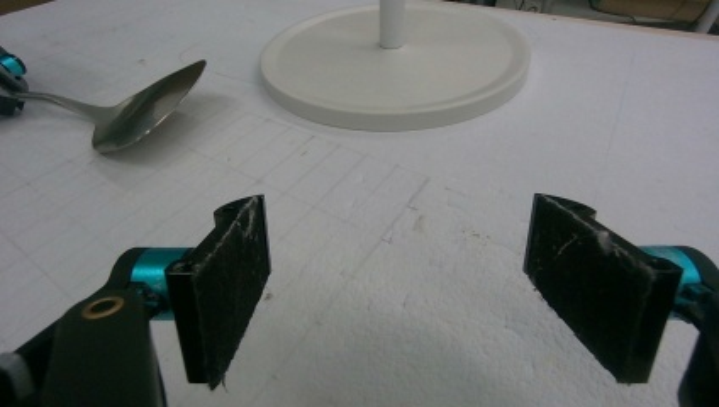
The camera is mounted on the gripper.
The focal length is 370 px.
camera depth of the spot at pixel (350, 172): 7.9in
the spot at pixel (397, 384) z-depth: 4.8in
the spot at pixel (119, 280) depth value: 2.9in
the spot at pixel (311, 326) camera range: 5.4in
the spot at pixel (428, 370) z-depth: 4.9in
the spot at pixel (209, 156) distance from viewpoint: 8.6in
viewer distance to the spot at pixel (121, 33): 15.3in
